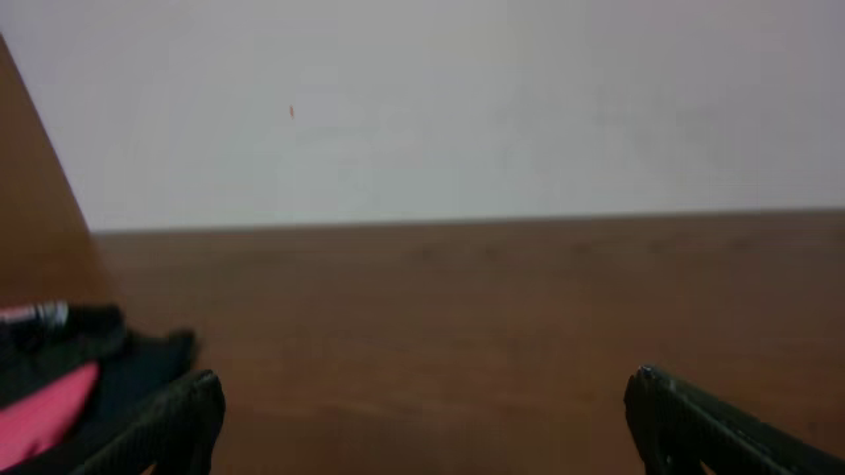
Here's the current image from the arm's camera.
By my estimate, the black fabric at column 48, row 345 is 37 cm from the camera.
Relative to my fingers, the black fabric at column 48, row 345 is on my left.
